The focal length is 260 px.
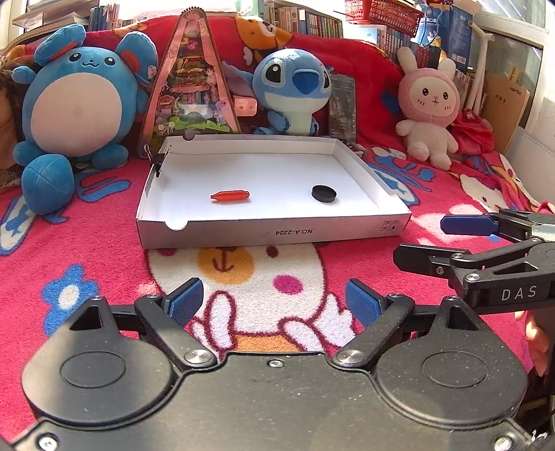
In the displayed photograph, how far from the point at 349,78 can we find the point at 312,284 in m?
0.491

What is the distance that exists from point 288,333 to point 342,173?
296 mm

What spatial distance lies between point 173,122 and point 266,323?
0.337m

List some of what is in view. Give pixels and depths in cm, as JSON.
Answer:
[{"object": "blue alien plush", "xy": [291, 90], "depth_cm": 38.9}, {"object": "black round cap", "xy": [323, 193], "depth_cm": 34.2}, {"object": "shallow white cardboard box", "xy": [271, 234], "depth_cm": 24.7}, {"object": "pink rabbit plush", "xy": [430, 107], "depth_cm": 49.4}, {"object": "black binder clip", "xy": [158, 161], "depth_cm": 30.0}, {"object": "round blue plush", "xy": [80, 115], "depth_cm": 26.2}]

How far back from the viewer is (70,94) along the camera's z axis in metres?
0.239

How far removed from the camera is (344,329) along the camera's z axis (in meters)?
0.193

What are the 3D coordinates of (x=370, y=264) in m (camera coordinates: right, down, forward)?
(0.101, 0.049, 0.258)

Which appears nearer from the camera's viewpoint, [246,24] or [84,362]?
[84,362]

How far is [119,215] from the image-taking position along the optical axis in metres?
0.258

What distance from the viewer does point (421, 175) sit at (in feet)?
1.553

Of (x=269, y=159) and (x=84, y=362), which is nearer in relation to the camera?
(x=84, y=362)

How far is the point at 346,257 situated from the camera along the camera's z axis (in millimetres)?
261

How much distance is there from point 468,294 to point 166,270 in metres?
0.223

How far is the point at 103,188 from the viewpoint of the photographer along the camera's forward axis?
294 millimetres

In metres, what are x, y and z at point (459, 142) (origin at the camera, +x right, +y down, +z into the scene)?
(0.508, -0.211, 0.564)

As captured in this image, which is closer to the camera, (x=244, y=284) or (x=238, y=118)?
(x=244, y=284)

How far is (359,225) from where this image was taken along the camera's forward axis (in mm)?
271

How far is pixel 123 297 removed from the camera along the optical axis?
0.183 metres
